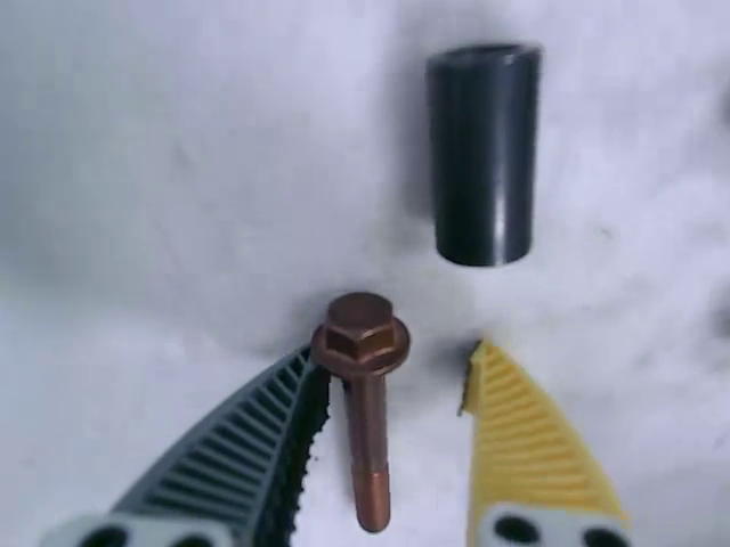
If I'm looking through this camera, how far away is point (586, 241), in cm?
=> Point (586, 241) sits about 11.5 cm away.
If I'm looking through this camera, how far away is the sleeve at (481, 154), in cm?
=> The sleeve at (481, 154) sits about 9.3 cm away.
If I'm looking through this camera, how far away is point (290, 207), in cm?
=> Point (290, 207) sits about 11.2 cm away.
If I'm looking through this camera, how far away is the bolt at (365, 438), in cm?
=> The bolt at (365, 438) sits about 12.1 cm away.
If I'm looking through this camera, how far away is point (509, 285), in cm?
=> Point (509, 285) sits about 12.0 cm away.
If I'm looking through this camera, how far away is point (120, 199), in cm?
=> Point (120, 199) sits about 11.2 cm away.
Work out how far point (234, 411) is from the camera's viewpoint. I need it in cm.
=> Around 9.9 cm.
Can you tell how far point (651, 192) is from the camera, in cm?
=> Somewhere near 10.9 cm.
